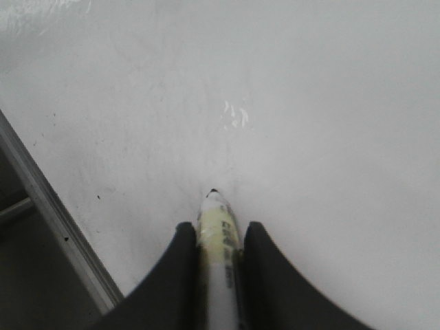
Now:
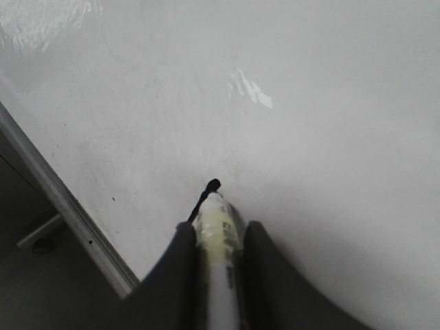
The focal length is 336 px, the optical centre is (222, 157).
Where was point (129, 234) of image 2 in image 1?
[111, 235]
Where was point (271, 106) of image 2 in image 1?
[280, 125]
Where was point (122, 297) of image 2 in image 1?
[96, 300]
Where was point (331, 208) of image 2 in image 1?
[328, 230]
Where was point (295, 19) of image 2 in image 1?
[314, 47]
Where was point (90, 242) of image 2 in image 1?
[66, 239]
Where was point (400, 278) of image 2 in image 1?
[389, 303]
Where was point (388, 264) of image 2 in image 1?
[378, 288]
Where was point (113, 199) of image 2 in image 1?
[98, 197]
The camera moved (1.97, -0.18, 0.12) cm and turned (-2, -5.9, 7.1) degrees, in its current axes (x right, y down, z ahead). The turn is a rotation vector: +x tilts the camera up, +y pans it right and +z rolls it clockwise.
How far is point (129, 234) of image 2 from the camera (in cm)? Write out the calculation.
In image 1: (111, 235)
Lens distortion: small
Without the rotation = (111, 235) rotated by (2, 5.9, -7.1) degrees = (158, 231)
Shift in x = 158 − 129 = 29 px
Pixels from centre = 158 − 222 = -64 px
Depth = (focal length × move right − pixels from centre × move ahead) ÷ shift = (336 × 1.97 − (-64) × 0.12) ÷ 29 = (661.92 − (-7.68)) ÷ 29 = 669.6 ÷ 29 = 23.1 cm
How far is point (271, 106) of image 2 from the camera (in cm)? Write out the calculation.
In image 1: (280, 125)
Lens distortion: small
Without the rotation = (280, 125) rotated by (2, 5.9, -7.1) degrees = (311, 103)
Shift in x = 311 − 271 = 40 px
Pixels from centre = 311 − 222 = 89 px
Depth = (focal length × move right − pixels from centre × move ahead) ÷ shift = (336 × 1.97 − 89 × 0.12) ÷ 40 = (661.92 − 10.68) ÷ 40 = 651.24 ÷ 40 = 16.3 cm
